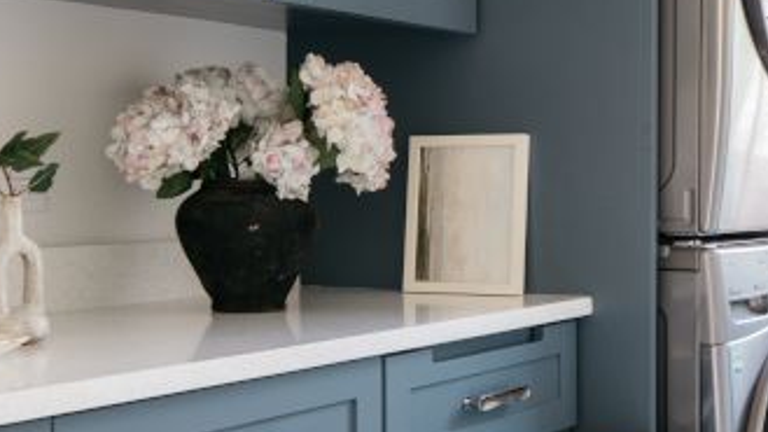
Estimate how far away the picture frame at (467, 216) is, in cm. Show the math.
Edges: (466, 134), (466, 297)
True size ~ 28.0 cm
Apparent size = 297 - 134 = 163 px
Focal length ~ 1540 px
Distance = focal length * true size / apparent size = 1540 * 28.0 / 163 = 264.5 cm
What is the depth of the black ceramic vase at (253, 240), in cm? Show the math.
Edges: (175, 230), (313, 230)
True size ~ 20.6 cm
Apparent size = 313 - 175 = 138 px
Distance = focal length * true size / apparent size = 1540 * 20.6 / 138 = 229.9 cm
